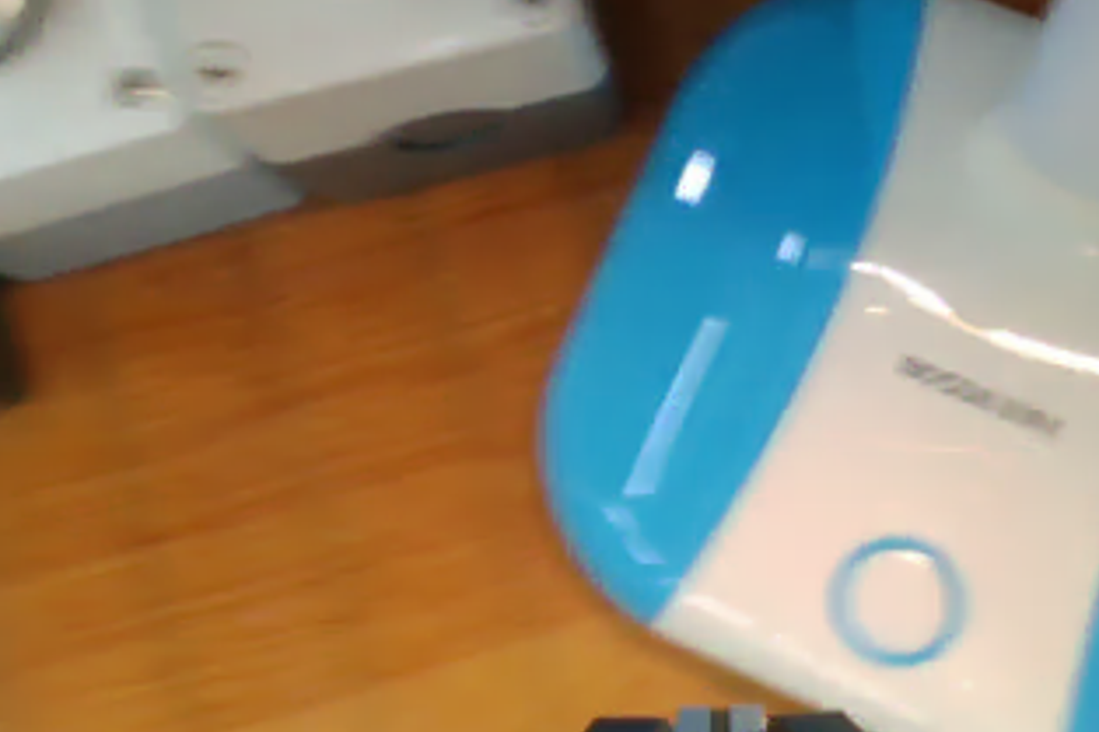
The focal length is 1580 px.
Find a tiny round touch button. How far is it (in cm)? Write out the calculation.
Position in the image: (897, 593)
Edges: (831, 600), (964, 600)
Size in pixels = 964 - 831 = 133 px
Physical size ~ 3.0 cm
Distance from the camera = focal length * physical size / size in pixels = 1580 * 3.0 / 133 = 35.6 cm
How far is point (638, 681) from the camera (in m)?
0.403
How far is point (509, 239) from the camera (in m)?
0.417
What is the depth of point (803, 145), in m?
0.365
